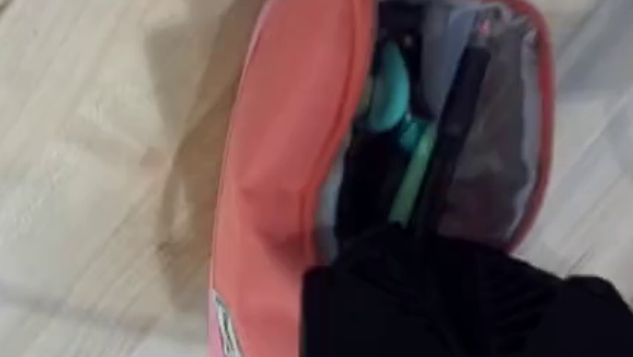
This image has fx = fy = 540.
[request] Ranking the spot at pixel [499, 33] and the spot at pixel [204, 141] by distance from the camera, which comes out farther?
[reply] spot at pixel [204, 141]
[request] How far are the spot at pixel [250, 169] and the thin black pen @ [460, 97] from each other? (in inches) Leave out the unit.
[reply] 3.5
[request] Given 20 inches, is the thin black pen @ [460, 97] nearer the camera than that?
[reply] yes
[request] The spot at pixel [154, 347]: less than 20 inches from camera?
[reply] yes
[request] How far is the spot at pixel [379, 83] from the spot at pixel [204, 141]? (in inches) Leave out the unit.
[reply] 3.4
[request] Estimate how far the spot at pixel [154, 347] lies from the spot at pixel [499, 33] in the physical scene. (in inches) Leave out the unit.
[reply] 8.6
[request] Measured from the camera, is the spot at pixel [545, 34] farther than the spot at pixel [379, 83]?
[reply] no
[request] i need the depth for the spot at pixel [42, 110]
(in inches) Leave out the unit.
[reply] 9.0
